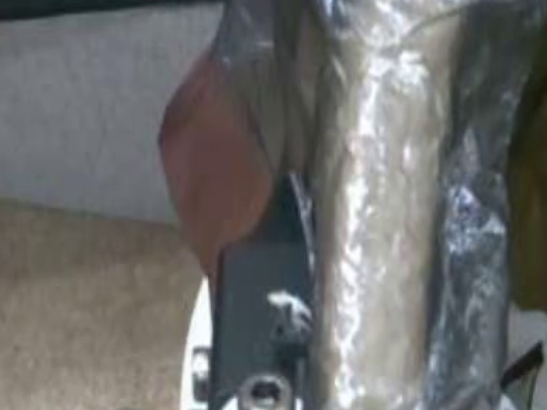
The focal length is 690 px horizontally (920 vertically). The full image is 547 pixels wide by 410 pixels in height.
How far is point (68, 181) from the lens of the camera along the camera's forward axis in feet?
1.627

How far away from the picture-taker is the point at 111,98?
43.1cm

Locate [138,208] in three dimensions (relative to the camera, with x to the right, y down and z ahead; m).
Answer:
(-0.102, 0.002, 0.510)

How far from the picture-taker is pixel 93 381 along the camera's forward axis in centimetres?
47.6

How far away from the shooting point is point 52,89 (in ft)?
1.410

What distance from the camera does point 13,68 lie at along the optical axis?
419 millimetres

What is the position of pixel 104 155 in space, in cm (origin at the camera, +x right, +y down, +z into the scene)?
(-11.8, -2.6, 46.9)

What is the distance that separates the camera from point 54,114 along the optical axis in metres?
0.446

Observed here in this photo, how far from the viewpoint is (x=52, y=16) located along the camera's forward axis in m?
0.351

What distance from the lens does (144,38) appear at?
15.49 inches

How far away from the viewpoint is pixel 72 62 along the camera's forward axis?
413 millimetres
